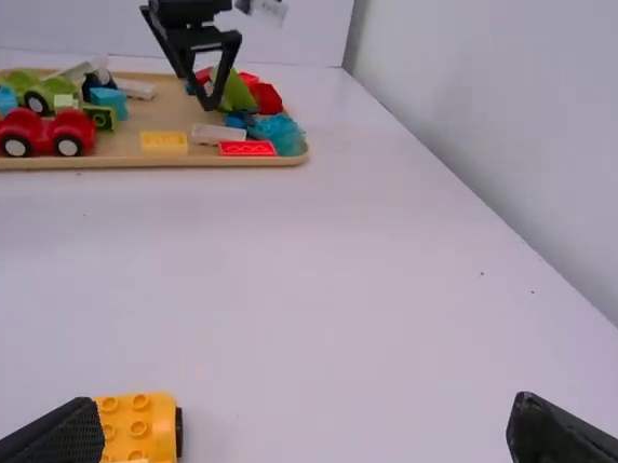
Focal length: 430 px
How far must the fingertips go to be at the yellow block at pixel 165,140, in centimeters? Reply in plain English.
Distance from the claw tips to the yellow block at pixel 165,140 is estimated at 42.5 cm.

